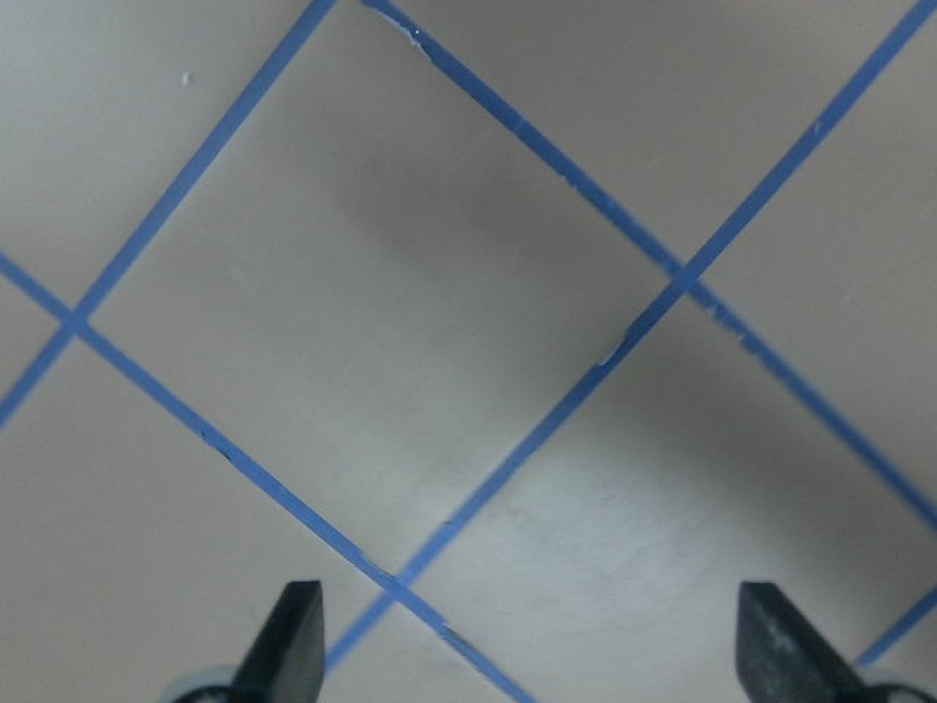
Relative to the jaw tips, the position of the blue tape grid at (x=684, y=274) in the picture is higher.
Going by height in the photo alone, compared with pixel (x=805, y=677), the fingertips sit higher.
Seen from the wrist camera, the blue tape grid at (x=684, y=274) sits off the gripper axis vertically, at 8 cm up.
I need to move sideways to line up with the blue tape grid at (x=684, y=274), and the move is 11 cm to the right.
